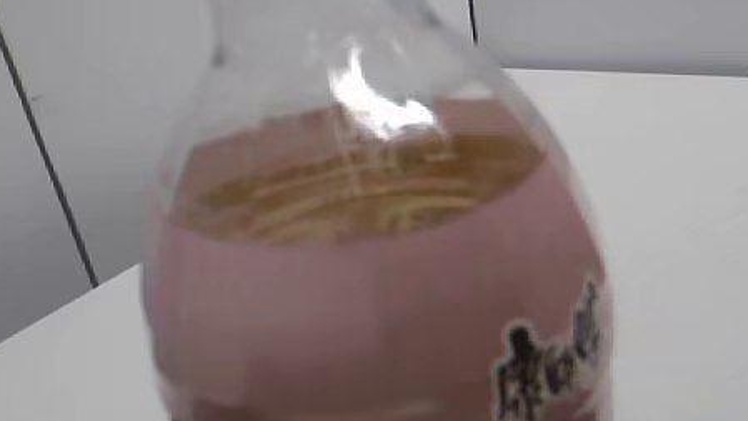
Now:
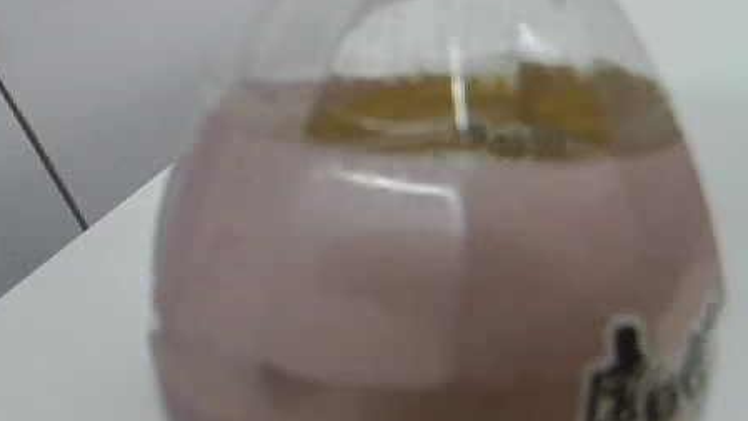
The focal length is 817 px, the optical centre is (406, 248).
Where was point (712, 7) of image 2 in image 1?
[717, 129]
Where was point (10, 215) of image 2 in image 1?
[32, 250]
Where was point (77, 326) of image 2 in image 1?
[78, 354]
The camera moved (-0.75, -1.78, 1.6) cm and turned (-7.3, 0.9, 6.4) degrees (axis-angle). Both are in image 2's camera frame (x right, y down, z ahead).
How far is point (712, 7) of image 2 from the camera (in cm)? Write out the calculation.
Same point in image 1: (717, 129)
Lens distortion: small
Without the rotation = (717, 129) rotated by (7.3, -0.9, -6.4) degrees = (690, -13)
Shift in x = 690 - 712 = -22 px
Pixels from centre = 690 - 406 = 284 px
Depth = (focal length × move right - pixels from centre × move ahead) / shift = (817 × (-0.75) - 284 × 1.6) / (-22) = (-612.75 - 454.4) / (-22) = -1067.15 / (-22) = 48.5 cm
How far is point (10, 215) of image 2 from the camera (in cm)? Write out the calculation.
Same point in image 1: (32, 250)
Lens distortion: small
Without the rotation = (32, 250) rotated by (7.3, -0.9, -6.4) degrees = (11, 188)
Shift in y = 188 - 215 = -27 px
Pixels from centre = 188 - 248 = -60 px
Depth = (focal length × move down - pixels from centre × move ahead) / shift = (817 × (-1.78) - (-60) × 1.6) / (-27) = (-1454.26 - (-96)) / (-27) = -1358.26 / (-27) = 50.3 cm
